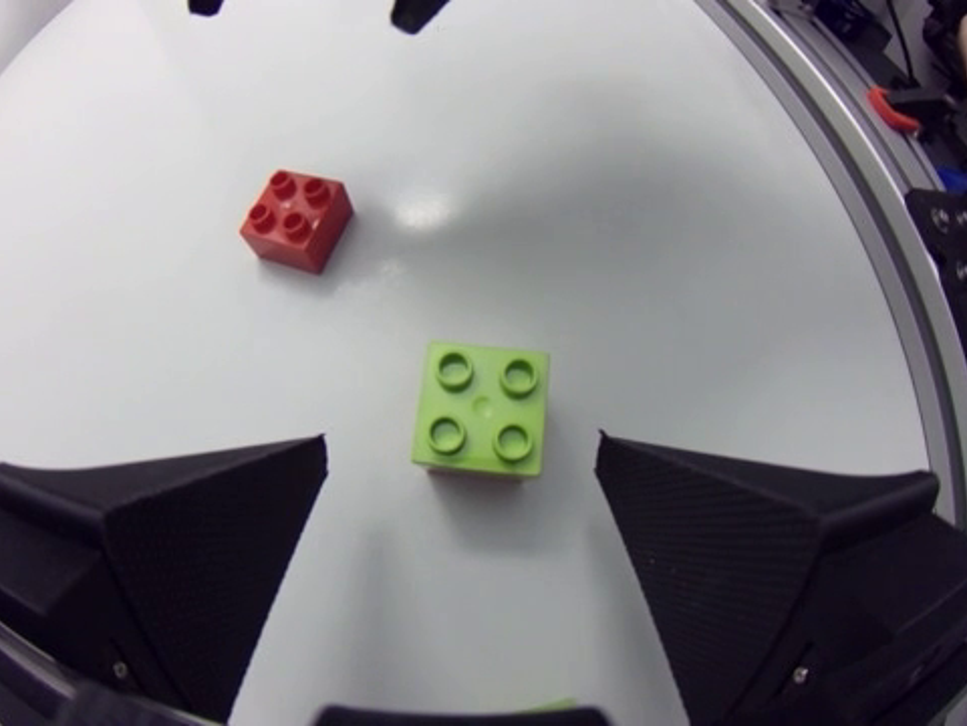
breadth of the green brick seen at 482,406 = 1.2 in
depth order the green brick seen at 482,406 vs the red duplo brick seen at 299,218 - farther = the red duplo brick
